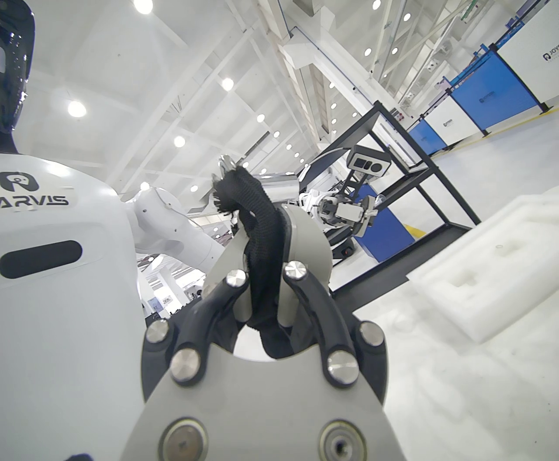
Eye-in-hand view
(1) From the camera, how far is the spot at (57, 140)?
Solution: 3.240 m
(2) Let me know the depth of the spot at (367, 361).
Solution: 0.062 m
(3) What's nearer the camera in this picture, the spot at (157, 250) or the spot at (155, 339)?
Solution: the spot at (155, 339)
(4) Which is nearer to the camera, would you say: the spot at (258, 80) or the spot at (393, 196)?
Solution: the spot at (393, 196)
(5) How far is the spot at (356, 49) from me, looking through this camera?
Solution: 4.573 m
(6) Tell me the distance between the spot at (367, 361) and the spot at (155, 339).
Solution: 0.069 m
(7) How far is the spot at (356, 49) located from the spot at (157, 250)?
Solution: 6.322 m
